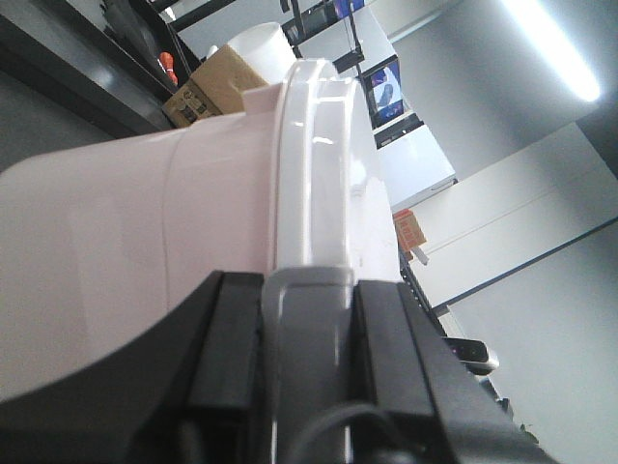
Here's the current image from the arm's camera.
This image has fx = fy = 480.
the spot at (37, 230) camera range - 15.6 centimetres
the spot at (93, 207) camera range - 15.2 centimetres
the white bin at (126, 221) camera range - 14.5 centimetres
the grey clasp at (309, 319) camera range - 9.5 centimetres
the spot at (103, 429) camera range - 5.6 centimetres
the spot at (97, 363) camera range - 7.5 centimetres
